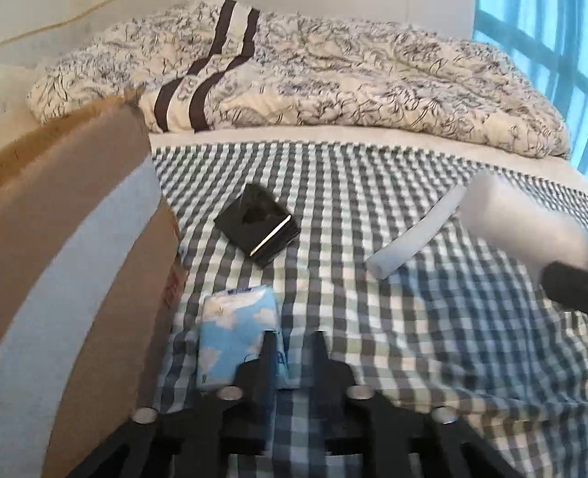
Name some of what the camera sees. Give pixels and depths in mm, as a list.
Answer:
- cardboard box (53,284): 65 mm
- checked sheet (462,343): 166 mm
- tissue pack (236,332): 156 mm

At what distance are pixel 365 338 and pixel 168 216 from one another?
0.153 metres

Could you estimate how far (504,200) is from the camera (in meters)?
0.092

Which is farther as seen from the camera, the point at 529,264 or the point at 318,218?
the point at 318,218

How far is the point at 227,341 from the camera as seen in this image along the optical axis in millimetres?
150

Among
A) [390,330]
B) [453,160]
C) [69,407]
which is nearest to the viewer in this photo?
[69,407]

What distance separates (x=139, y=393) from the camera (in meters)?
0.104

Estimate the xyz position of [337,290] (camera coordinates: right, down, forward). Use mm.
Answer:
(32, 38, 204)

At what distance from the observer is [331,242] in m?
0.246

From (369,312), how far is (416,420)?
0.434 ft

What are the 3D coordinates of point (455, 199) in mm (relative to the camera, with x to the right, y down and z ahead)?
(195, -53, 300)

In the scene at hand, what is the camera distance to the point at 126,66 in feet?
1.940

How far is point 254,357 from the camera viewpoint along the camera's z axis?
0.138 meters

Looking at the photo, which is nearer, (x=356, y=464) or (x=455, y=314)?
(x=356, y=464)

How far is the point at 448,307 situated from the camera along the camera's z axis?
0.190 metres

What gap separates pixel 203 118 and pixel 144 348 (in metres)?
0.490

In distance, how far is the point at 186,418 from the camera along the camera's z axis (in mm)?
61

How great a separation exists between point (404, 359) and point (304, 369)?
66 mm
